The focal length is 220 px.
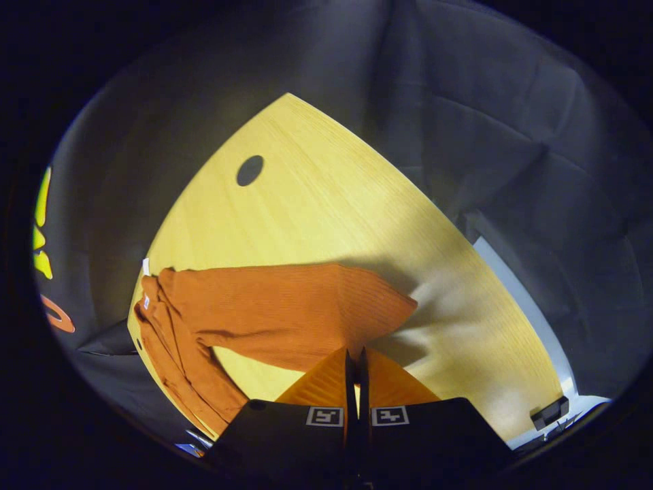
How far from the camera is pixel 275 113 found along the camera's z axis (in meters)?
0.323

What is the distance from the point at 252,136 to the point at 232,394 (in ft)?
1.609

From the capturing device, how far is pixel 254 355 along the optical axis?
9.11 inches

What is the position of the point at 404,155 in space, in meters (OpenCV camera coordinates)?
(0.223, -0.307, 0.575)

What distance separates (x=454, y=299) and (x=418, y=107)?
504 mm

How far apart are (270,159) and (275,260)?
0.168 meters

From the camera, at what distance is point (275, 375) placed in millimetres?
221

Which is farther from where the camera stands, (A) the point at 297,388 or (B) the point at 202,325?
(B) the point at 202,325

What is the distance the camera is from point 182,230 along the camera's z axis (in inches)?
14.65

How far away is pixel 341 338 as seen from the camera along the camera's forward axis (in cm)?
19.0

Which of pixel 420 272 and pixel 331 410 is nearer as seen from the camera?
pixel 331 410

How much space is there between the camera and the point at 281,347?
0.217 m

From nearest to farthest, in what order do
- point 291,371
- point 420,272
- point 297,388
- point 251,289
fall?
point 297,388
point 420,272
point 291,371
point 251,289

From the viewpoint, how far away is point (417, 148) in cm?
52.1

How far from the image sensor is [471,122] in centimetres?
32.9

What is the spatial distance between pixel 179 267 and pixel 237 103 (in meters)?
0.362

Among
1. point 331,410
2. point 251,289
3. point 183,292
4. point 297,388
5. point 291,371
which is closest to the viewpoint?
point 331,410

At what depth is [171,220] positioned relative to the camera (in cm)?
41.3

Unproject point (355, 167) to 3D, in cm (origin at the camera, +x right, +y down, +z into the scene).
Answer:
(3.0, -9.8, 22.6)

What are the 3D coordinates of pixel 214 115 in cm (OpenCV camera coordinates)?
(-21.4, -26.3, 29.1)

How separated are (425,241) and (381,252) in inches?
1.65

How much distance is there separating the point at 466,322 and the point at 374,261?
106 millimetres
